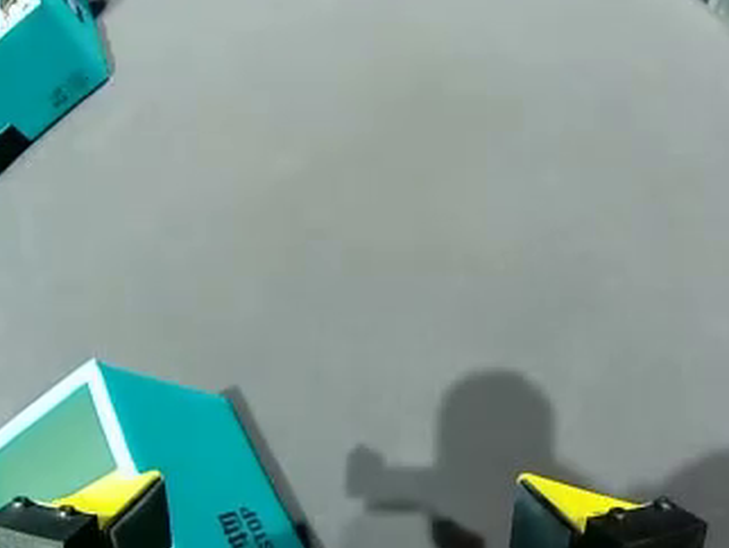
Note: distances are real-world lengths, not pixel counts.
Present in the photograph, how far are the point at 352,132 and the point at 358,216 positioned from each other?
0.252ft

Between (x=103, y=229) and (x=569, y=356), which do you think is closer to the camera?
(x=569, y=356)

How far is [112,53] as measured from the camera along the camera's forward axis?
484mm

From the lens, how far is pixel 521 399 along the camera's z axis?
0.28 meters

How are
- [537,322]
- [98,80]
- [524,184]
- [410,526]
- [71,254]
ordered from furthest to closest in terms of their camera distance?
1. [98,80]
2. [71,254]
3. [524,184]
4. [537,322]
5. [410,526]

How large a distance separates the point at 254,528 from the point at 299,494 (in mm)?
59

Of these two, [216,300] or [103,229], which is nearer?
[216,300]

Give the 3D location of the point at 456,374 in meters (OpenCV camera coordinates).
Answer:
(0.058, 0.064, 0.297)

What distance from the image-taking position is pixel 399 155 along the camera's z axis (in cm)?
35.9

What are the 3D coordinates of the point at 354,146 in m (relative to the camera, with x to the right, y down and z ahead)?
(-0.008, -0.101, 0.368)

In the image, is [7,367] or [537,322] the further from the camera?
[7,367]

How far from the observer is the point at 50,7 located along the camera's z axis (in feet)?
1.15

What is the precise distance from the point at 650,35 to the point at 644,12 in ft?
0.12

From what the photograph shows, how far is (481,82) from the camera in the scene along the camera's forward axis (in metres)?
0.37

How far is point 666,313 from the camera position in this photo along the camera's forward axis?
0.28 metres

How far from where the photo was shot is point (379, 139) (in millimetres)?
367

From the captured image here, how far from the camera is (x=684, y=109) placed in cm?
33.4

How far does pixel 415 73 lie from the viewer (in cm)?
38.5

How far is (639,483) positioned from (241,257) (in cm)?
32.4

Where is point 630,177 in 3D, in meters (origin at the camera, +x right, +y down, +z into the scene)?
(0.202, -0.077, 0.322)

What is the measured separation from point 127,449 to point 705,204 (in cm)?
40.8

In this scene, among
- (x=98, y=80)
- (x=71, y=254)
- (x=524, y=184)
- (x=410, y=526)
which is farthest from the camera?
(x=98, y=80)

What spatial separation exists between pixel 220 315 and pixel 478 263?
187mm
